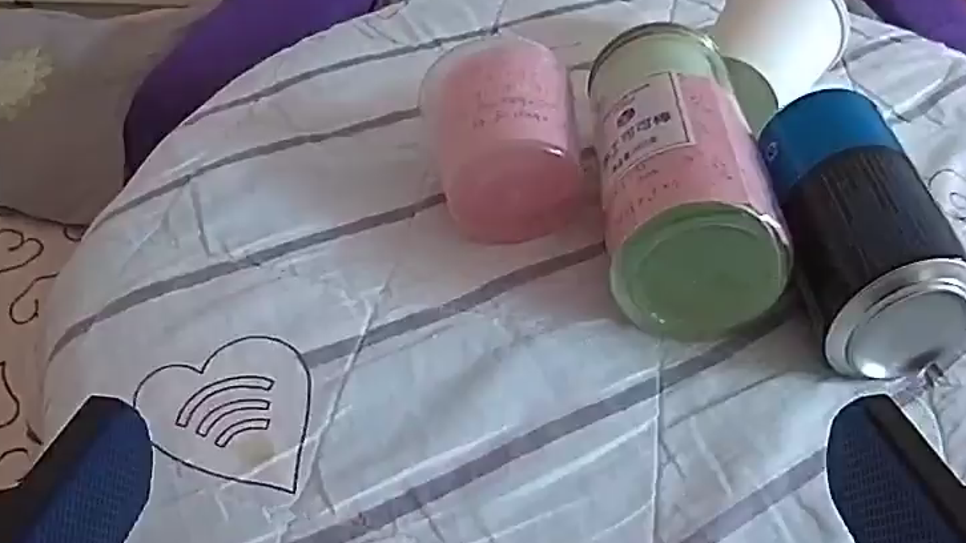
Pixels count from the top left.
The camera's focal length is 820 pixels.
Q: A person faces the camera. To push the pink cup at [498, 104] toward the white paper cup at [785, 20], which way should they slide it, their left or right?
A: left
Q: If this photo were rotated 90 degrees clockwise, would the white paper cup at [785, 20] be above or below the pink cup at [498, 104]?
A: below
